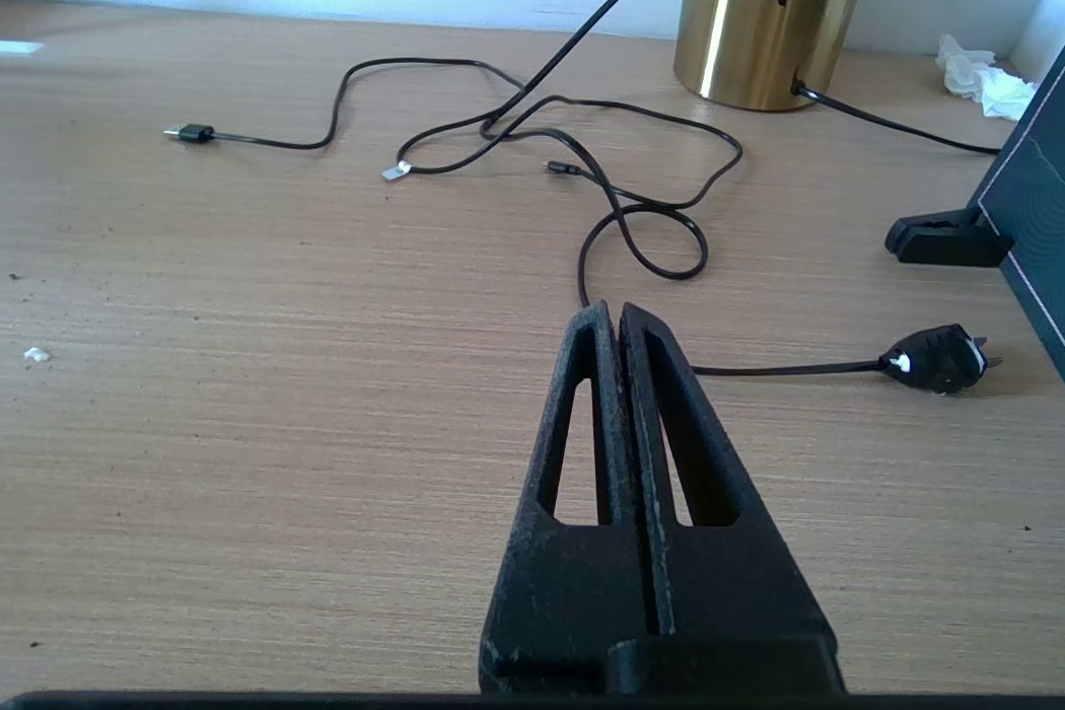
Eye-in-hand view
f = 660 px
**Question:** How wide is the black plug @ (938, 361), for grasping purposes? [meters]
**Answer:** That'd be about 0.033 meters.

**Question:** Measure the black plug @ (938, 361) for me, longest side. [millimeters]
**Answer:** My estimate is 48 millimeters.

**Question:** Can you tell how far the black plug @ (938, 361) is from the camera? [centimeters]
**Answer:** The depth is 32.3 centimeters.

